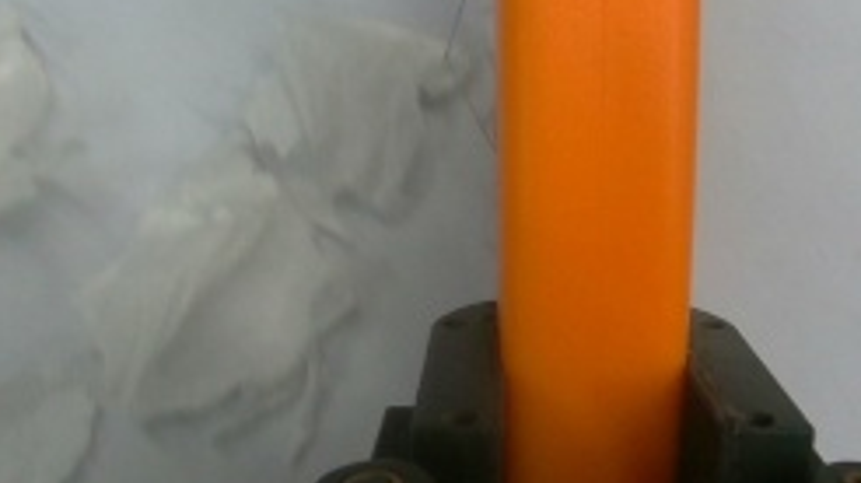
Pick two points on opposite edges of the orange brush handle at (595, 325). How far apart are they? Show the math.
Real size ~ 2.1 cm
Edge pixels: (502, 325), (687, 325)
Size in pixels = 687 - 502 = 185 px
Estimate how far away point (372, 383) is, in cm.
15.8
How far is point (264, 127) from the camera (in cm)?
15.9
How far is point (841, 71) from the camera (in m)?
0.181
